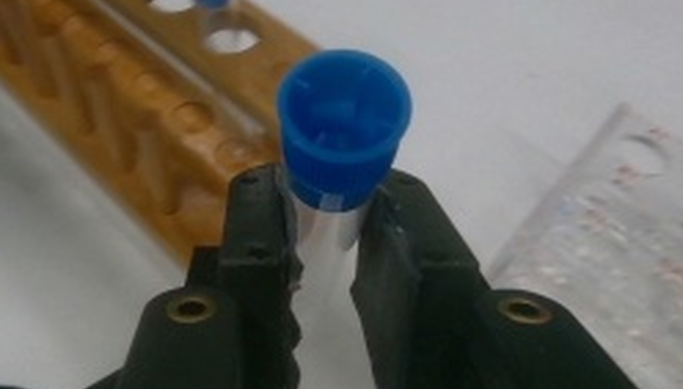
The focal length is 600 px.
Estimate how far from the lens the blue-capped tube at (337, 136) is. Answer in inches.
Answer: The blue-capped tube at (337, 136) sits 3.0 inches from the camera.
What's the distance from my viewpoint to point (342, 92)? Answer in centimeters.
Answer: Looking through the camera, point (342, 92) is about 7.4 centimeters away.
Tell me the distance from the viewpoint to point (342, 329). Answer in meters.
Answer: Point (342, 329) appears at a camera distance of 0.241 meters.
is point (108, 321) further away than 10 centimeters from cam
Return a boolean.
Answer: True
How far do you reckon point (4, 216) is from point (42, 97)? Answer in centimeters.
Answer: Taking depth into account, point (4, 216) and point (42, 97) are 6.0 centimeters apart.
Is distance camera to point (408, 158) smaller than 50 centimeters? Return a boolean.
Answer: True
